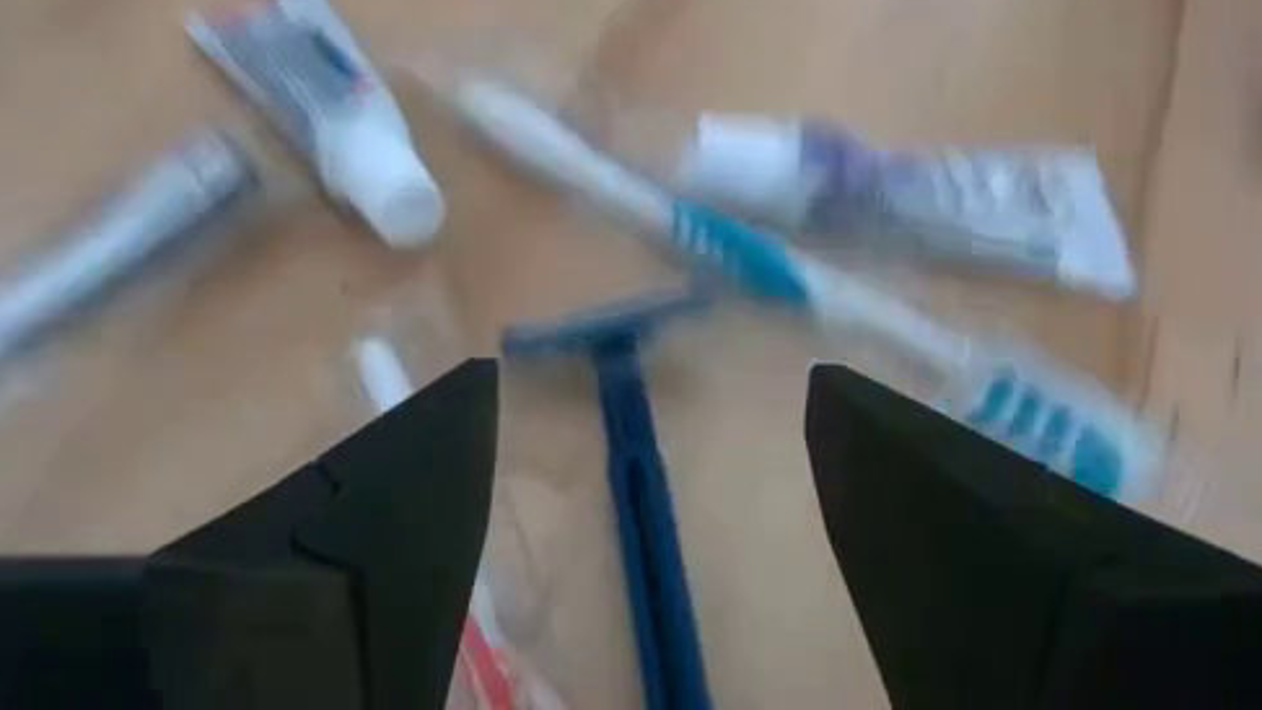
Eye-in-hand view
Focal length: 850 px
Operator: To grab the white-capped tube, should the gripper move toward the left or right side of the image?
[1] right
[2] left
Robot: 2
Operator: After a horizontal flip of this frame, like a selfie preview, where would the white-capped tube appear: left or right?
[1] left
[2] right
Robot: 2
